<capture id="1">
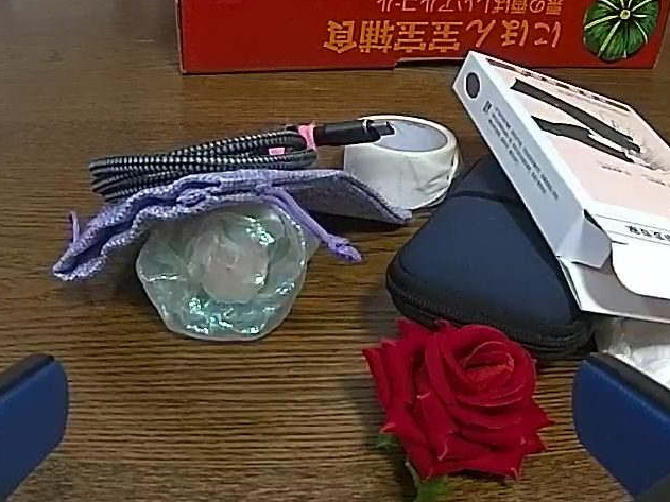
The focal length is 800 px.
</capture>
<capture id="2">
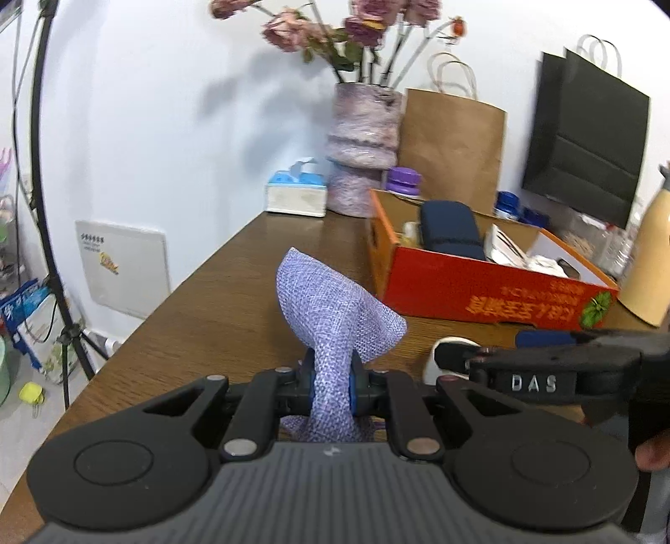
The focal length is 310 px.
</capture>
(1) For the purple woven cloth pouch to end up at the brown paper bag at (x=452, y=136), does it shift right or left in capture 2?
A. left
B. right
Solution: B
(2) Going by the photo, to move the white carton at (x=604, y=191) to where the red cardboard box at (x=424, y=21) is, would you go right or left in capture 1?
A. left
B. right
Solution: A
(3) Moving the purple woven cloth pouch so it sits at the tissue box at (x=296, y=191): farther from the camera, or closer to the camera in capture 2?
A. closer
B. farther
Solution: B
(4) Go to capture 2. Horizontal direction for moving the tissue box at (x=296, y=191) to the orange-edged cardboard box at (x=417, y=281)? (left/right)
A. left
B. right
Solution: B
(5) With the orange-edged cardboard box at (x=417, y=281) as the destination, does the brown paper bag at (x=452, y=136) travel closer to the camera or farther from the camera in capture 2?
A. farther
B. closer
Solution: B
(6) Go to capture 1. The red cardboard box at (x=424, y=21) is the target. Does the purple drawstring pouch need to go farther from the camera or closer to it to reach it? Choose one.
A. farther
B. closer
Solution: A
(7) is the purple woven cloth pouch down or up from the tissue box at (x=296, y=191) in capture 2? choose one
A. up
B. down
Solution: B
